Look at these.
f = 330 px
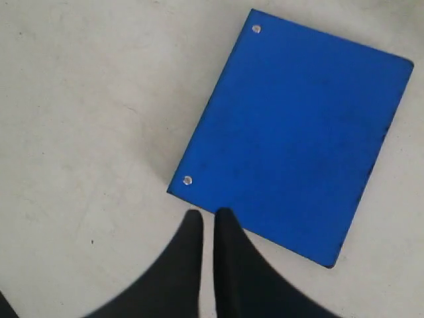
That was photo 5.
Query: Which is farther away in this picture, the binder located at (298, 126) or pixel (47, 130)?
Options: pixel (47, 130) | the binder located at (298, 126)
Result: pixel (47, 130)
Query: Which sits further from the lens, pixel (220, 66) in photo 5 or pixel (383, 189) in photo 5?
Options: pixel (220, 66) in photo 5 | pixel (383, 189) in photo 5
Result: pixel (220, 66) in photo 5
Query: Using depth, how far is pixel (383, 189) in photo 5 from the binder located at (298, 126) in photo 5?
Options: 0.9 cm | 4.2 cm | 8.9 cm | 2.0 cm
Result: 8.9 cm
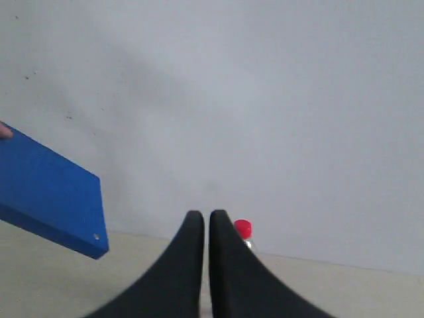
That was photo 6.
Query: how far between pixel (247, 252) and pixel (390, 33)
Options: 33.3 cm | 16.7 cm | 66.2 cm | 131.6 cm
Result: 66.2 cm
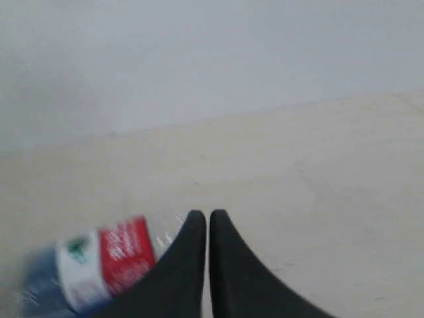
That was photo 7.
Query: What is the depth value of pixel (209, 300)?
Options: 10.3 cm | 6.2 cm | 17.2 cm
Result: 10.3 cm
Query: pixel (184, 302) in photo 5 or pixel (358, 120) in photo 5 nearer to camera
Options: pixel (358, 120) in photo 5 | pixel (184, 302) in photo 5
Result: pixel (184, 302) in photo 5
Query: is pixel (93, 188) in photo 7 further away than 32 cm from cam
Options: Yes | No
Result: Yes
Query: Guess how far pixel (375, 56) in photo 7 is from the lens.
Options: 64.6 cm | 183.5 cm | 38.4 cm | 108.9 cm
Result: 64.6 cm
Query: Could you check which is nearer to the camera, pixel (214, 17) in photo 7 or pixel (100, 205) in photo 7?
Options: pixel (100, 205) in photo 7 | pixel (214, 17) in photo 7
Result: pixel (100, 205) in photo 7
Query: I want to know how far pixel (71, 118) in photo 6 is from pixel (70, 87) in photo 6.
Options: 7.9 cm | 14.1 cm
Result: 7.9 cm
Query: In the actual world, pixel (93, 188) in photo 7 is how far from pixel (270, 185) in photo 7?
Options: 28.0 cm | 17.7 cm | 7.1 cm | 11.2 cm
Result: 28.0 cm
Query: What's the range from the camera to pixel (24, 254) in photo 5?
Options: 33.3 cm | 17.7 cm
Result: 33.3 cm
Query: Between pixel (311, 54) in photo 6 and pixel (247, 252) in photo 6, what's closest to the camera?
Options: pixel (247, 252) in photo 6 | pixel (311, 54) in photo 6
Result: pixel (247, 252) in photo 6
